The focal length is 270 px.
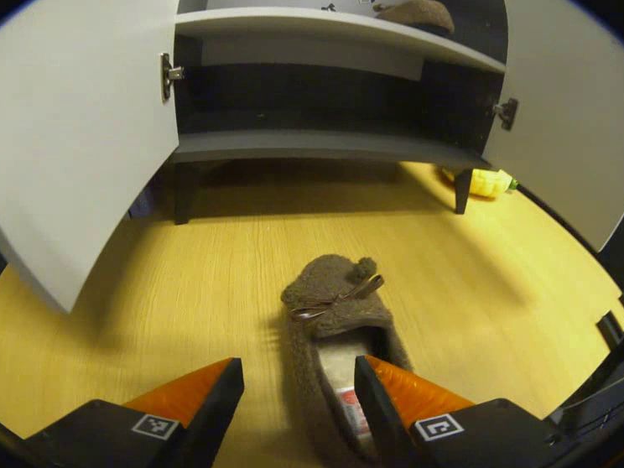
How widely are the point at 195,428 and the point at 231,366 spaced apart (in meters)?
0.06

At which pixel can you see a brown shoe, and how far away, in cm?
(339,368), 21.3 cm

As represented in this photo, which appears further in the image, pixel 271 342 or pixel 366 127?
pixel 366 127

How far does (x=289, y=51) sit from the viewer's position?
444mm

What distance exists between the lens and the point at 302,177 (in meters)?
0.53

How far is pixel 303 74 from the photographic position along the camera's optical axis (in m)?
0.48

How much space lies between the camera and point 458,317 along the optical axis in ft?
0.93

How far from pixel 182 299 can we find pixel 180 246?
10.5 centimetres

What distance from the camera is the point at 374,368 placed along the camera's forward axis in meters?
0.13

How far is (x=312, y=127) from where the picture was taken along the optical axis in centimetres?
40.1

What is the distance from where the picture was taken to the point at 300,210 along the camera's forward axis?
438 millimetres

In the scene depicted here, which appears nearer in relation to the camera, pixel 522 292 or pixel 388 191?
pixel 522 292

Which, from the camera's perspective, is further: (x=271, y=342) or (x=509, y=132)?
(x=509, y=132)

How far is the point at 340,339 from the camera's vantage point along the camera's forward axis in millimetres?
234

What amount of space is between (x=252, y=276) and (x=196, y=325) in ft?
0.32

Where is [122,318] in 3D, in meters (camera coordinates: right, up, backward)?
(-0.220, -0.111, -0.242)

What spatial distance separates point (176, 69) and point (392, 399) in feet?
1.22

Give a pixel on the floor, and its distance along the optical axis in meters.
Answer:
(117,335), 0.222 meters

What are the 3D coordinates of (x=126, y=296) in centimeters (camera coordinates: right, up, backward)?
(-23.0, -8.8, -26.7)
